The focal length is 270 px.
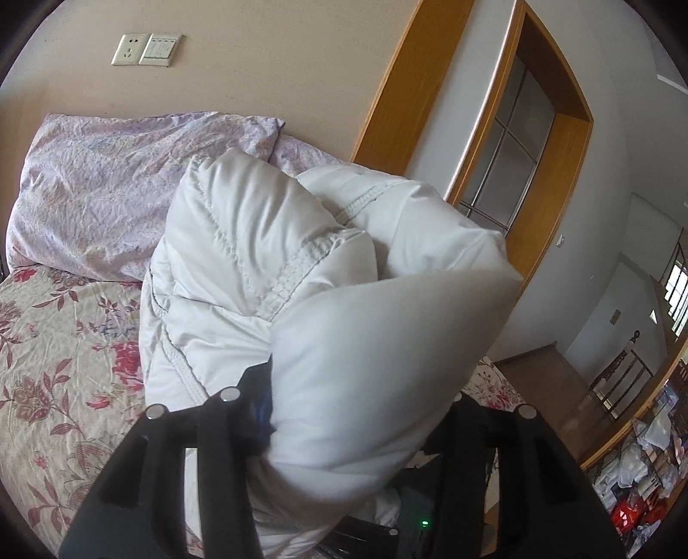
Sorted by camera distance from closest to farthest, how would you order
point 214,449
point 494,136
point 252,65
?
point 214,449 → point 252,65 → point 494,136

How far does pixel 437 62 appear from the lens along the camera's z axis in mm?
517

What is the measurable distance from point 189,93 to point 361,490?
67.5 centimetres

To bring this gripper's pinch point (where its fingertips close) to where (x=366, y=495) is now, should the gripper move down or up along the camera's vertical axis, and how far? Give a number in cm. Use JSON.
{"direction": "down", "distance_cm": 2.6}

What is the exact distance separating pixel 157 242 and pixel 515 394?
854mm

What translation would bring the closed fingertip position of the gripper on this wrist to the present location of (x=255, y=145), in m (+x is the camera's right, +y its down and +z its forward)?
(-0.173, -0.302, 0.321)

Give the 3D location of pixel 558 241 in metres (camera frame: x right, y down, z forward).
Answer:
(1.427, -0.261, 1.302)

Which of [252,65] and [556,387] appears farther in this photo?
[556,387]

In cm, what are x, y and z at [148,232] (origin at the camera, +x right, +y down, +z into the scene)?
(-35.2, -8.6, 37.7)

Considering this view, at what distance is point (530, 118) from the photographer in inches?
41.96

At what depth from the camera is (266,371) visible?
8.5cm

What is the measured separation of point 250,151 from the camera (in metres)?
0.448

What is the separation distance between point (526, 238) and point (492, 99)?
1.049 metres

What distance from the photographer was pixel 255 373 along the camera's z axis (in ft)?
0.273

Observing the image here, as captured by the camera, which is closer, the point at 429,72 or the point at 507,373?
the point at 429,72

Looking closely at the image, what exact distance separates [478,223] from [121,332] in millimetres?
1603

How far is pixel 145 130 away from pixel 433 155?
75.4 centimetres

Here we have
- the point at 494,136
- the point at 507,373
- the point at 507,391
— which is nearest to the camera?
the point at 507,391

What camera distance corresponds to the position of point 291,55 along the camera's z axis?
432mm

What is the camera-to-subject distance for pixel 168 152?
0.363m

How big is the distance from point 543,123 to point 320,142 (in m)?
1.626

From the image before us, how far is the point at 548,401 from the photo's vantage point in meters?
1.834

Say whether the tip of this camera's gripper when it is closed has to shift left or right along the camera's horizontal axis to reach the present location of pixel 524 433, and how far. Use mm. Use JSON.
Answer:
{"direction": "right", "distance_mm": 53}

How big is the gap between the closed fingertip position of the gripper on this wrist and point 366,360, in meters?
0.071

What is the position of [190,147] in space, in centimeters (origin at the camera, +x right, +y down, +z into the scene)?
(-28.2, -24.6, 38.4)

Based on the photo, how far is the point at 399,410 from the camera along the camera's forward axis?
2.38 inches

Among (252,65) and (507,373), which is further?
(507,373)
